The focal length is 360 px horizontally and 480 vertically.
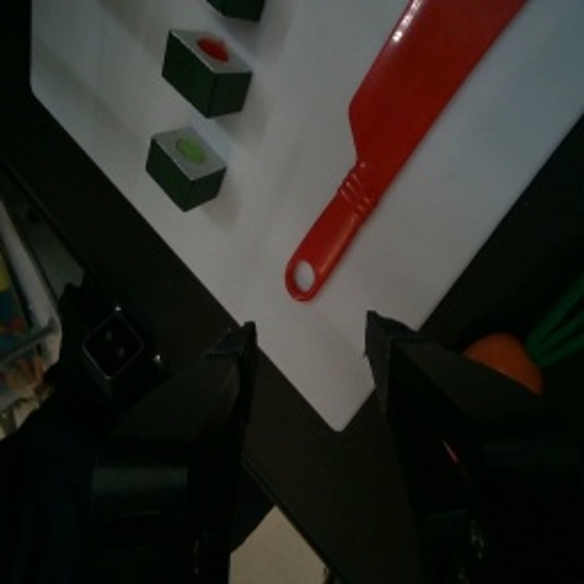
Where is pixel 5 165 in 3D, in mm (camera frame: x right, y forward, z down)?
(-319, 390, -106)

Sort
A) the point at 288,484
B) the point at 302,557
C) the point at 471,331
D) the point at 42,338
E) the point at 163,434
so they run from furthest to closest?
the point at 302,557 > the point at 42,338 > the point at 288,484 > the point at 471,331 > the point at 163,434

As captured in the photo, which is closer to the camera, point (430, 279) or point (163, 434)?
point (163, 434)

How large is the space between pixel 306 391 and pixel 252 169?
12.8 cm

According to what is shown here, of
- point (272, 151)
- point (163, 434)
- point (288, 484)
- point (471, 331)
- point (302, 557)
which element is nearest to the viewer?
point (163, 434)

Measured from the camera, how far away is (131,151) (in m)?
0.286

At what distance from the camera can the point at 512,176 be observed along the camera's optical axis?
170mm

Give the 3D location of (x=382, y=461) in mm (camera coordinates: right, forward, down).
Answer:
(63, 256, 91)

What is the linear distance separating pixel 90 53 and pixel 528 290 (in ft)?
1.077

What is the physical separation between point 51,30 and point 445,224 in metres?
0.327

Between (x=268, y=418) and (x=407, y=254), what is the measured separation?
162mm

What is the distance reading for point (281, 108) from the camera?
215mm

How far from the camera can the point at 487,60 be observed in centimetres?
16.2

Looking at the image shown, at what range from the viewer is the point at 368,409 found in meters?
0.250

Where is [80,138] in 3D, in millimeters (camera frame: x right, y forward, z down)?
(-187, 310, -102)

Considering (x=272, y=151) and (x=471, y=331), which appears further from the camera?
(x=272, y=151)

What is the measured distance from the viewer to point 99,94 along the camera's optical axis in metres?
0.285

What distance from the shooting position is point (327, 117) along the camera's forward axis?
204mm

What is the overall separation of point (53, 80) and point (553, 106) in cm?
36.5

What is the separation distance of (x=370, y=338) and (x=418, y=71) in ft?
0.352

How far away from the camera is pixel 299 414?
0.924 ft

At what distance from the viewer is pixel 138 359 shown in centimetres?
34.1

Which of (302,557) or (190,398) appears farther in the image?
(302,557)
